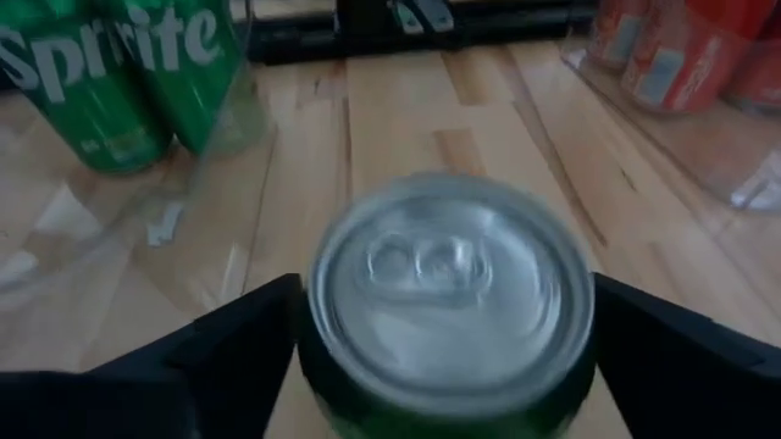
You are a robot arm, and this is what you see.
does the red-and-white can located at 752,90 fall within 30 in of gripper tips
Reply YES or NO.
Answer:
YES
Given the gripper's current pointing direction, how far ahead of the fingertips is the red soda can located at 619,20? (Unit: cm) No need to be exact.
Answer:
Still 26 cm.
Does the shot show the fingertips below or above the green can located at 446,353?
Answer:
The fingertips appear above the green can located at 446,353 in the shot.
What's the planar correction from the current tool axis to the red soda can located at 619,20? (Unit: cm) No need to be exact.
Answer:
The gripper should go 17 cm to the right and 10 cm up.
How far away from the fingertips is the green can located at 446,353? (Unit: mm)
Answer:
34 mm, roughly.
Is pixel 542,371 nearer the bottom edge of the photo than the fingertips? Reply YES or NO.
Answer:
YES.
